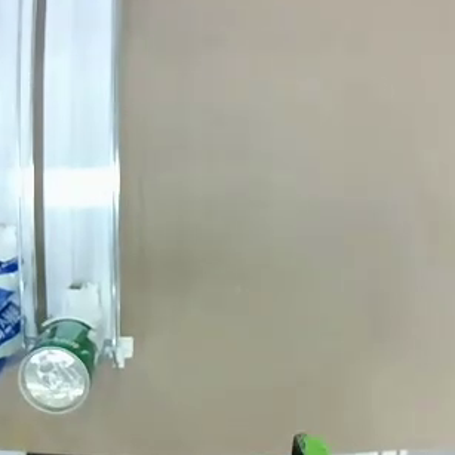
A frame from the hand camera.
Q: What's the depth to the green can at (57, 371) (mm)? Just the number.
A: 374
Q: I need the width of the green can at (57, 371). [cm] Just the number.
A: 4.8
